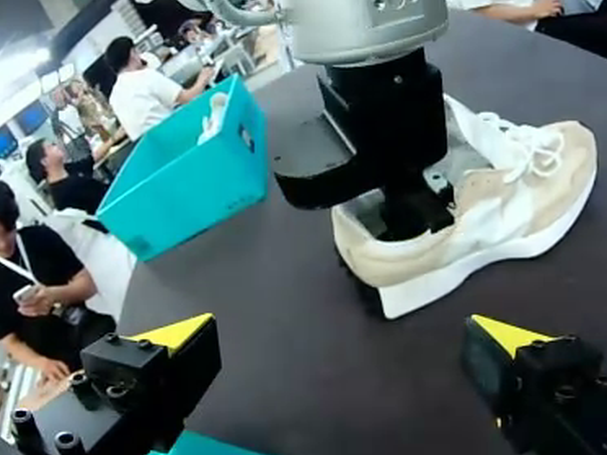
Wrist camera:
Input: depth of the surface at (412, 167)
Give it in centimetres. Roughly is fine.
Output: 21
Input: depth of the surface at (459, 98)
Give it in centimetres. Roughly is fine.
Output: 49
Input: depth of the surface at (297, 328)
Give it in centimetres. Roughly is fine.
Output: 36
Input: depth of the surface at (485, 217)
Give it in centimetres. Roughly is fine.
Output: 25
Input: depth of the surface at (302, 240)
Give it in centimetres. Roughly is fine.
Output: 46
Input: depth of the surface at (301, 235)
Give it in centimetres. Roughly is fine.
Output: 47
